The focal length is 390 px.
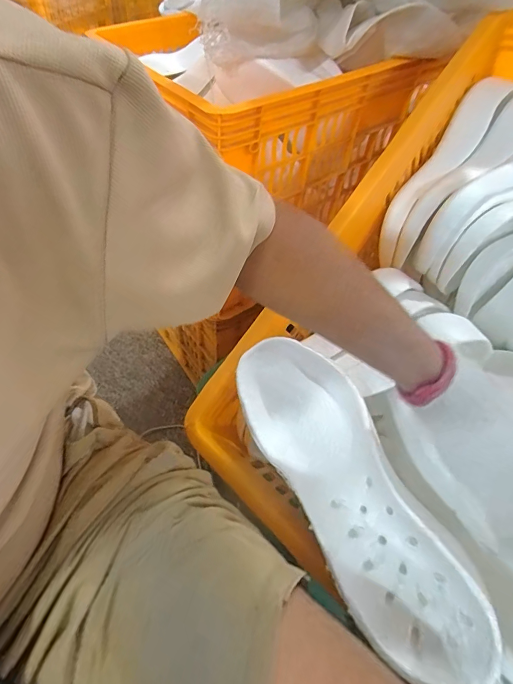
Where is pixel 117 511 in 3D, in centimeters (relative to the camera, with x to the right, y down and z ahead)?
(-11.8, 13.3, 33.7)

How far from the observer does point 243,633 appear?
0.30 m

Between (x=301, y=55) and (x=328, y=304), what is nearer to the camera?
(x=328, y=304)

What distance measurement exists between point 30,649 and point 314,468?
0.900 feet

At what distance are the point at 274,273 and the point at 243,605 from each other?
23.7 centimetres

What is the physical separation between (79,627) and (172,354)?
90.5cm

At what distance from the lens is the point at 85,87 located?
138 mm

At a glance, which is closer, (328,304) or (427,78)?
(328,304)

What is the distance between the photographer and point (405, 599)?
39.5cm

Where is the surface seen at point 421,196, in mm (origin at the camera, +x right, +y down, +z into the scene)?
(216, -202, 531)

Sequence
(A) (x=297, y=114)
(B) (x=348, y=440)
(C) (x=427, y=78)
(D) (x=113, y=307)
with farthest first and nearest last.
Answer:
(C) (x=427, y=78) > (A) (x=297, y=114) > (B) (x=348, y=440) > (D) (x=113, y=307)

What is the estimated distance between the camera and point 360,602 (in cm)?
39.2

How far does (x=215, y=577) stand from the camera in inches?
12.63

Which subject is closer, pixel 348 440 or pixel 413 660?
pixel 413 660

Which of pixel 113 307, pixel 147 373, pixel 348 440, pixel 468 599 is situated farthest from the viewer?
pixel 147 373

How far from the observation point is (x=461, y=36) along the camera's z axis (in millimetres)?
525

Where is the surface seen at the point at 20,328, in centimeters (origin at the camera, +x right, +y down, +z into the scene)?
(-12.0, -0.8, 18.2)

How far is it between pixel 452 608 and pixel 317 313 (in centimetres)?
25.2

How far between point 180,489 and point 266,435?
129 mm

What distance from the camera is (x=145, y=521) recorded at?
338 millimetres

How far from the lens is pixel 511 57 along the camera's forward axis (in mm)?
538

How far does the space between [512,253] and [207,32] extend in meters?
0.48

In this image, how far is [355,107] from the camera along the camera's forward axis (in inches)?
22.29
